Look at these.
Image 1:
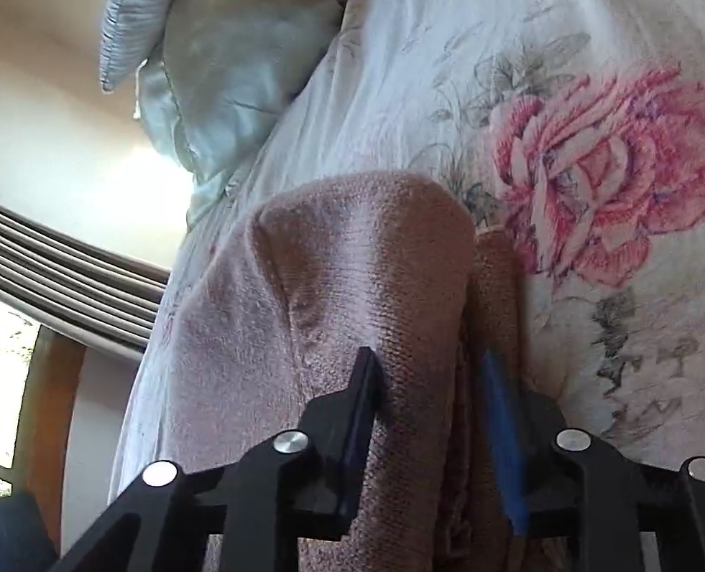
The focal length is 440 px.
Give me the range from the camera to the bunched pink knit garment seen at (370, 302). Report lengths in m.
0.127 m

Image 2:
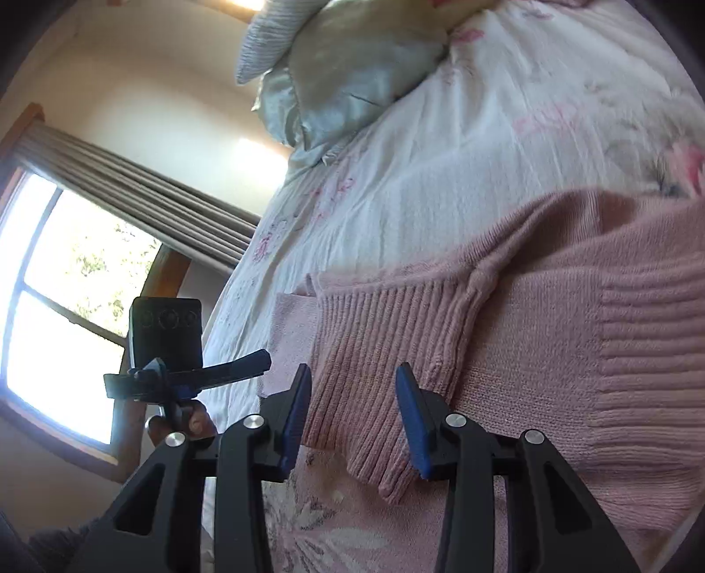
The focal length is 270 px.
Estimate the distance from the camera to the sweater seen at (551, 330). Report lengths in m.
0.110 m

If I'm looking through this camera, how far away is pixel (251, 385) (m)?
0.424 m

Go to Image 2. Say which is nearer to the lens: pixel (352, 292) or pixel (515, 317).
Pixel (515, 317)

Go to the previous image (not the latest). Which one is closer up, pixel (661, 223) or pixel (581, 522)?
Pixel (581, 522)

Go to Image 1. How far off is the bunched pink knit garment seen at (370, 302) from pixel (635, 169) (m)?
0.103 m

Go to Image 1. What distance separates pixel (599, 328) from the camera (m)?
0.125 m

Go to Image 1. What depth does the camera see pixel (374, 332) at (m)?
0.122 m

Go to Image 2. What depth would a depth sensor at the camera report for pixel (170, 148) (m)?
1.144 m

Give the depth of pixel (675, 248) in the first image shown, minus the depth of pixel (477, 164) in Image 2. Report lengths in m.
-0.099 m

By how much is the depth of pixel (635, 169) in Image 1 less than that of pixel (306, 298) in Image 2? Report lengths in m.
0.225 m

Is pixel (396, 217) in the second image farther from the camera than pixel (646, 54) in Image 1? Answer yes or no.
Yes

